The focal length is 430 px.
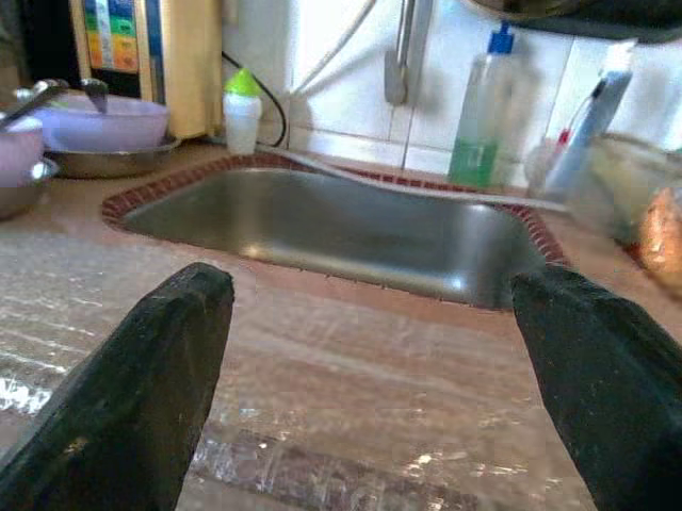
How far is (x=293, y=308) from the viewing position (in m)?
0.25

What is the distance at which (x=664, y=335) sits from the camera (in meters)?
0.07

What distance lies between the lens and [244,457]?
158 mm

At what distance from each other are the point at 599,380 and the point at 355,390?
0.13 m

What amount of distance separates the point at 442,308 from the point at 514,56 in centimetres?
43.7

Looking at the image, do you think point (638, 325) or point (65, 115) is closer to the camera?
point (638, 325)

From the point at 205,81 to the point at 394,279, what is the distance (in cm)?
39.4

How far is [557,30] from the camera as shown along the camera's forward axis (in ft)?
1.82

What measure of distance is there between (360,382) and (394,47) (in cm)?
55.1

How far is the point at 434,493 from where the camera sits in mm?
150

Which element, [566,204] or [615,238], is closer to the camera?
[615,238]

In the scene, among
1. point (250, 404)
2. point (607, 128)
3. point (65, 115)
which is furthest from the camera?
point (607, 128)

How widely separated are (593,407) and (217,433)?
13.5cm

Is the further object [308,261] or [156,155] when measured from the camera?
[308,261]

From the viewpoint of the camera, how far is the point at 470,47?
0.59m

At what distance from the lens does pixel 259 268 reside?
292mm

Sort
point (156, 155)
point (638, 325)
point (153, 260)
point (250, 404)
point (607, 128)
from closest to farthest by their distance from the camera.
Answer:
point (638, 325) < point (250, 404) < point (153, 260) < point (156, 155) < point (607, 128)

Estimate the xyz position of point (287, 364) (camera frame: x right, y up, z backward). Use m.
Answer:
(-0.025, -0.054, -0.202)

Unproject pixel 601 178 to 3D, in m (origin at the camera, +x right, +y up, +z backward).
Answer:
(0.288, 0.079, -0.466)

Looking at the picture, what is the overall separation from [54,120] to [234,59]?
32.6 cm

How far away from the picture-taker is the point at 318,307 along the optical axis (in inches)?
9.98

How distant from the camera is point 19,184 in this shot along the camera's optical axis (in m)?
0.31

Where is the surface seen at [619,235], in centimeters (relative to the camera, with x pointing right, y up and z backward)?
(30.6, 1.6, -46.3)
